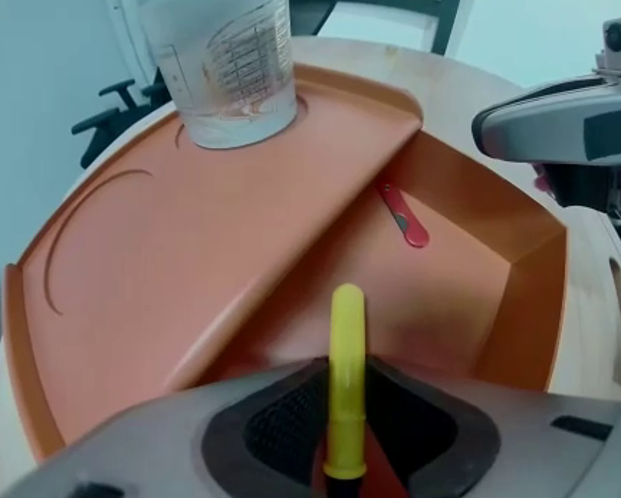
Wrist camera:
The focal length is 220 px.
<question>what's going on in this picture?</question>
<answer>a gripper holding a yellow rod-like object is over an orange tray with a clear plastic cup on its raised part and a small red item lying in its lower part.</answer>
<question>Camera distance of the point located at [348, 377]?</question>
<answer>4 inches</answer>
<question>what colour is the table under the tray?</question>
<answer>it's a pale, light wood colour.</answer>
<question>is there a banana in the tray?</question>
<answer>no, there's no banana in it.</answer>
